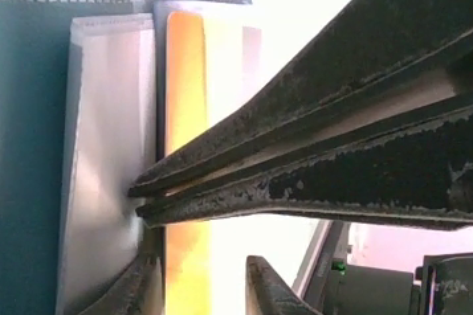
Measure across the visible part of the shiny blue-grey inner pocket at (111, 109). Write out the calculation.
True size ≈ 5.6 cm
Edges: (102, 283), (117, 16)
Size in pixels = √((117 − 102)² + (283 − 16)²) = 267 px
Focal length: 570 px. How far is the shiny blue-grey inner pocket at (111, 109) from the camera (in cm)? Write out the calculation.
Depth = focal length × true size / size in pixels = 570 × 5.6 / 267 = 12.0 cm
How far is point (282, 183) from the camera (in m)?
0.103
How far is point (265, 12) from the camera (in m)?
0.243
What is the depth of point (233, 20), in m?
0.152
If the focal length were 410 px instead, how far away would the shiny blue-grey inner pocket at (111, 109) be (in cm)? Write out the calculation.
Depth = focal length × true size / size in pixels = 410 × 5.6 / 267 = 8.6 cm
